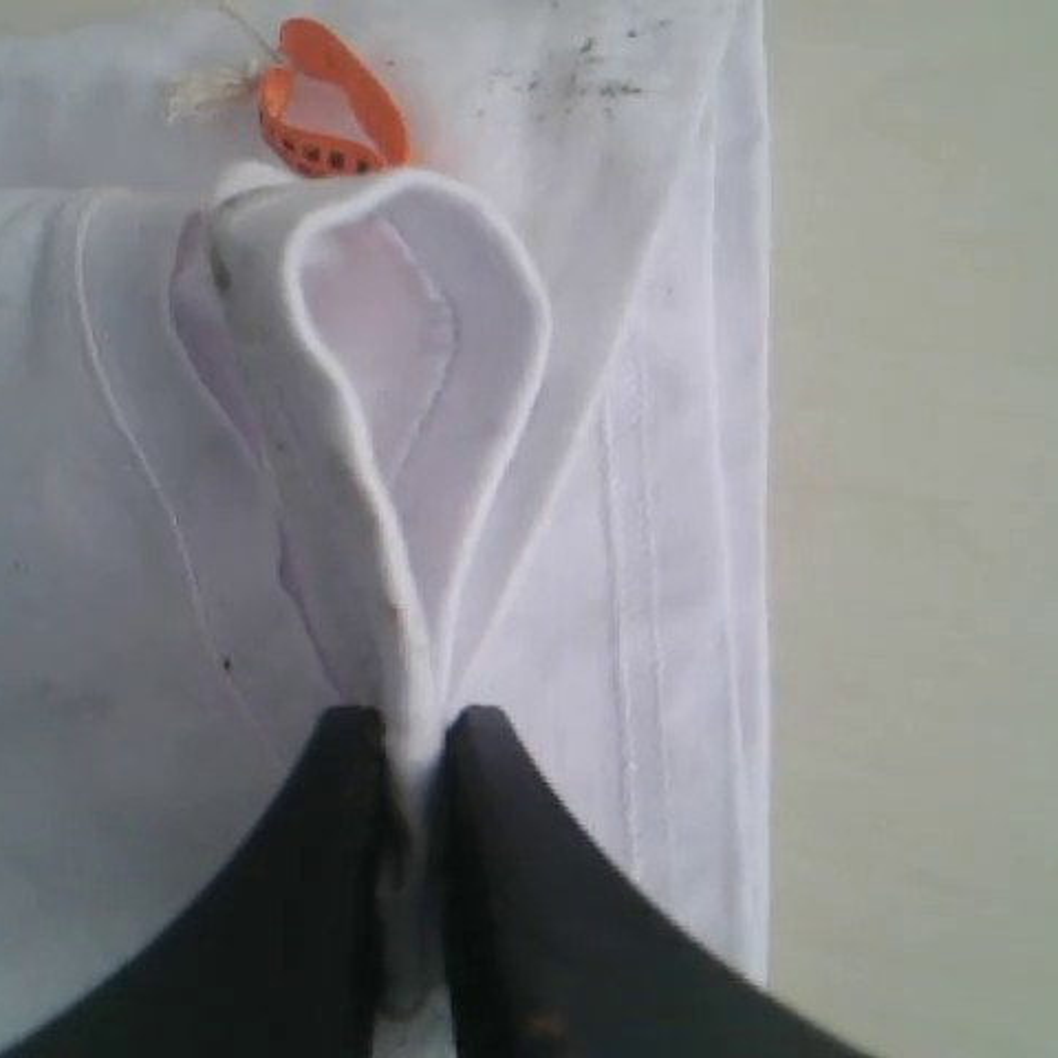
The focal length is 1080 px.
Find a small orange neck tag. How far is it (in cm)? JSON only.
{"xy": [314, 49], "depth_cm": 18.8}
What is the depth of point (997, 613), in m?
0.176
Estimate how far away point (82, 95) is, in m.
0.204
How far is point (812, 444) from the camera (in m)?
0.184
